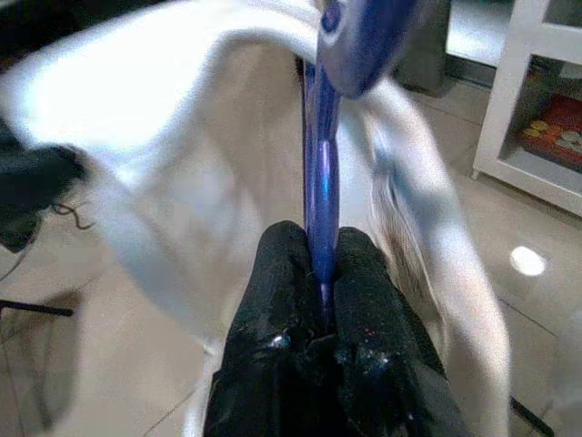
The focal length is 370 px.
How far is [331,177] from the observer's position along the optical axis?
7.5 centimetres

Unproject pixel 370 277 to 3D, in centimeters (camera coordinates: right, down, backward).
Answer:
(1.6, 1.2, -7.2)

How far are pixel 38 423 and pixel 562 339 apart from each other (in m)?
1.276

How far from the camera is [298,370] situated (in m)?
0.058

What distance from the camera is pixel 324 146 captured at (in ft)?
0.243

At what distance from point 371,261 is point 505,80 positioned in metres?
0.936

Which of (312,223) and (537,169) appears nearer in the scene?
(312,223)

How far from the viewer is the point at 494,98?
862 mm

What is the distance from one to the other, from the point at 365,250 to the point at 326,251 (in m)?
0.012

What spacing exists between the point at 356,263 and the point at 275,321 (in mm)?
24

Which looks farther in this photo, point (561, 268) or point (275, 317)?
point (561, 268)

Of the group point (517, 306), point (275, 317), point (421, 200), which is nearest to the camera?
point (275, 317)

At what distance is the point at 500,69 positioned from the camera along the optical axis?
814 millimetres

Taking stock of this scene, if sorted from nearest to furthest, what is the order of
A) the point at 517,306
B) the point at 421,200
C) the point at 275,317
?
the point at 275,317
the point at 421,200
the point at 517,306

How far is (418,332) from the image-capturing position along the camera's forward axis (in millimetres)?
66

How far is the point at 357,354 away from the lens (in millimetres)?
59

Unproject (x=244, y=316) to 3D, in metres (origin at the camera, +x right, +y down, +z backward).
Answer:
(-0.008, 0.018, -0.065)

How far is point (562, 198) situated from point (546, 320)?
306mm

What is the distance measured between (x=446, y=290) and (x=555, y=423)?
84.3cm

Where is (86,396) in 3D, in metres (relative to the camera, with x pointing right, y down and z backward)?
(-0.535, 0.473, -0.939)

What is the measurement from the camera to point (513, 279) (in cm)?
86.7

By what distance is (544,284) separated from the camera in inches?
33.25
